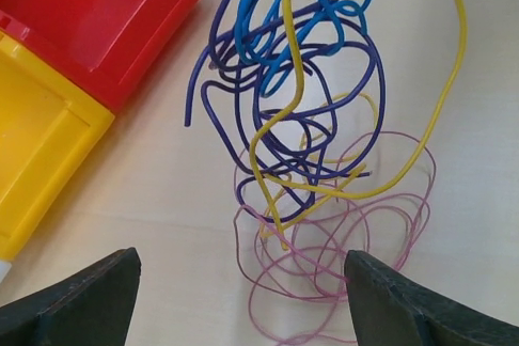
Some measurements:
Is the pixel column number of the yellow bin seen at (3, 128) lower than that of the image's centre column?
yes
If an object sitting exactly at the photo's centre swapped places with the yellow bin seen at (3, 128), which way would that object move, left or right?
left
